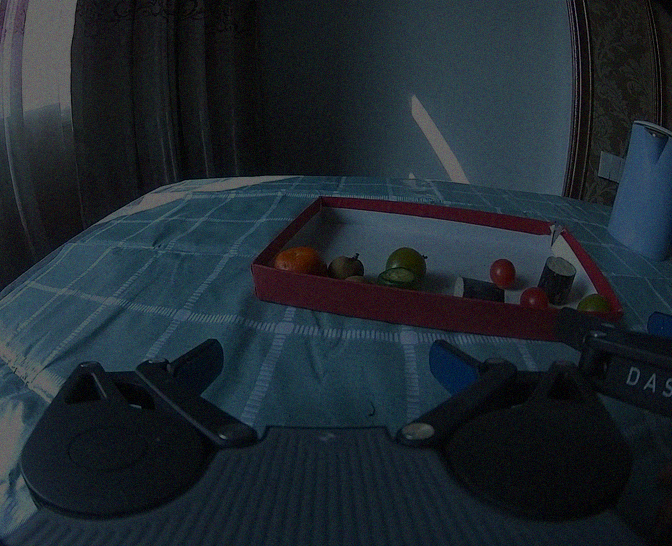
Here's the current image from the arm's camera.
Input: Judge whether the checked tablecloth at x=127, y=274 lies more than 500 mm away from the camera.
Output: no
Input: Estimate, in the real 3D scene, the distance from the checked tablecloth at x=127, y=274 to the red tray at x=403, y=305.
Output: Estimated: 281 mm.
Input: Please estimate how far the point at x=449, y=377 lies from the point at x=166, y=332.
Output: About 201 mm apart.
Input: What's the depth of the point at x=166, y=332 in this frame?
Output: The camera is 216 mm from the point at x=166, y=332.
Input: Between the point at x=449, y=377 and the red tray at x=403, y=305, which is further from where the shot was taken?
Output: Farther: the red tray at x=403, y=305
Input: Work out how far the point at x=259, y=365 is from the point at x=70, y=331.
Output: It comes to 181 mm.
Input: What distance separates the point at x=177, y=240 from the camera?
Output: It's 356 mm away.
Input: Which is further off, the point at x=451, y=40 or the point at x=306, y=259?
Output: The point at x=451, y=40 is the more distant one.
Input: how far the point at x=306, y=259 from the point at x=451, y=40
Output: Roughly 1058 mm in a straight line.
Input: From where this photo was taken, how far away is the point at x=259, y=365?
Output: It's about 191 mm away.
